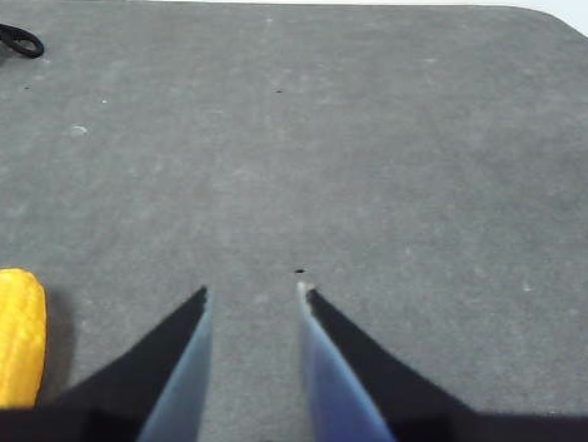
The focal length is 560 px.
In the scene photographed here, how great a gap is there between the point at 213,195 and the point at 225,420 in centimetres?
16.5

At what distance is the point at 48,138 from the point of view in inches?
16.33

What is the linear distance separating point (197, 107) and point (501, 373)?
0.317 metres

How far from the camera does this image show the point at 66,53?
0.551 metres

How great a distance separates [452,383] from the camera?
0.873 ft

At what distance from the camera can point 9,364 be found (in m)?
0.212

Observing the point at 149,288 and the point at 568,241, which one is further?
the point at 568,241

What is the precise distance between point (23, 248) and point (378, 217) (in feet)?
0.702

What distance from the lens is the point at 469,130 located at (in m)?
0.466

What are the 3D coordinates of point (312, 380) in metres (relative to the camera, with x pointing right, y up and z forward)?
(0.004, -0.032, 0.116)

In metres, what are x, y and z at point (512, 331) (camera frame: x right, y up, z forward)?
(0.109, -0.055, 0.295)

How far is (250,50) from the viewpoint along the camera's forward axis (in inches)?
23.24

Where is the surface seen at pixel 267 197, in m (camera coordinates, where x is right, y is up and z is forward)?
(-0.018, 0.016, 0.373)

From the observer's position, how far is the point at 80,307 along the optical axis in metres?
0.284

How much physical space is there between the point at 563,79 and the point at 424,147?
22.0cm

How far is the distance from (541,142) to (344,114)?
0.156 meters

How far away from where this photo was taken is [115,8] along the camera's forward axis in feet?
2.228

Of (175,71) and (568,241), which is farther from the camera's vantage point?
(175,71)

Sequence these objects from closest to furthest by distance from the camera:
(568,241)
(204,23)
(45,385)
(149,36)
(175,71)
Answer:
(45,385) < (568,241) < (175,71) < (149,36) < (204,23)

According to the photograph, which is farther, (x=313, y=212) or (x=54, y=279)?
(x=313, y=212)

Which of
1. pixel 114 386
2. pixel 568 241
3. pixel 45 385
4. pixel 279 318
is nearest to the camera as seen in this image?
pixel 114 386

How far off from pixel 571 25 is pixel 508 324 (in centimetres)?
63.0

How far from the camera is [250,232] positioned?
0.342 metres
